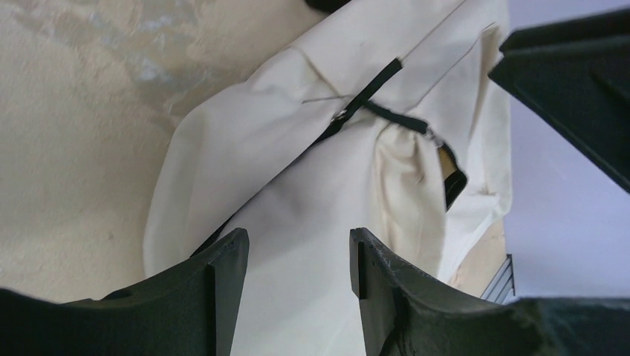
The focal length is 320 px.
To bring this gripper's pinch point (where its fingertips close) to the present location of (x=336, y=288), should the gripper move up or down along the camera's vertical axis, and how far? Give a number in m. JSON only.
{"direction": "down", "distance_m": 0.039}

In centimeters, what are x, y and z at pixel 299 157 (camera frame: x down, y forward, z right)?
(-1.4, 18.4, -1.2)

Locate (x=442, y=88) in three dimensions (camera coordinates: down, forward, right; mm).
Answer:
(-67, 230, 89)

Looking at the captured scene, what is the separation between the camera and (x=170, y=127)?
218mm

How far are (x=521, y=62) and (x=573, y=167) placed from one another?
53.7cm

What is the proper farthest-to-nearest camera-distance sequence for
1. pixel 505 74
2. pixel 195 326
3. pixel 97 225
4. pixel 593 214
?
pixel 593 214 > pixel 97 225 > pixel 505 74 > pixel 195 326

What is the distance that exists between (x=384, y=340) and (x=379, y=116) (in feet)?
0.474

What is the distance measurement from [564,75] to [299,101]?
13.3 centimetres

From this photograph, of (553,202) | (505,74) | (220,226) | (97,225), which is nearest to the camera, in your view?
(505,74)

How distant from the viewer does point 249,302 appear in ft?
0.532

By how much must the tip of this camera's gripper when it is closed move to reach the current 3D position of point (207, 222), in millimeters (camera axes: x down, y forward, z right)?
(-4, 12, -49)

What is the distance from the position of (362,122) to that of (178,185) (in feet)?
0.383

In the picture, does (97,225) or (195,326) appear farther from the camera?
(97,225)

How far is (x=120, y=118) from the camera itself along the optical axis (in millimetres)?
198

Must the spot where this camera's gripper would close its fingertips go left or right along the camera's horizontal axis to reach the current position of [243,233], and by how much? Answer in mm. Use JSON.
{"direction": "left", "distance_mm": 23}

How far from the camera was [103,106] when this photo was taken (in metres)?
0.192

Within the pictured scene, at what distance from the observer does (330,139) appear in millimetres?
193

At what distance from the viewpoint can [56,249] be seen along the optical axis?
7.05 inches

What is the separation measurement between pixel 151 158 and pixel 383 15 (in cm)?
19.3

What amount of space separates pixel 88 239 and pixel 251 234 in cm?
10.7

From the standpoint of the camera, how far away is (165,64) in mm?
215

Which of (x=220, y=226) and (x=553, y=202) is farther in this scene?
(x=553, y=202)

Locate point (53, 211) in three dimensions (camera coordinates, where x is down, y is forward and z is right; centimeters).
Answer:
(1.7, 17.8, -15.0)

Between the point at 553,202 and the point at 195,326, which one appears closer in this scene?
the point at 195,326

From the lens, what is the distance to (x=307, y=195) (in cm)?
17.4

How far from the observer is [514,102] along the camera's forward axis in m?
0.567

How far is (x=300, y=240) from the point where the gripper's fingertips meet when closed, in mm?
24
